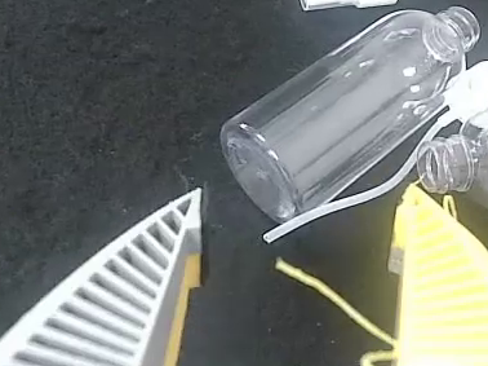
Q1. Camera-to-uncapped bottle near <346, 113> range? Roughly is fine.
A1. About 194mm.

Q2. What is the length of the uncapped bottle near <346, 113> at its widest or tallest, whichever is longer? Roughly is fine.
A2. About 111mm.

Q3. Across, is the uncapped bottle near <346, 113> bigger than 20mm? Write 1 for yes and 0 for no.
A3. 1

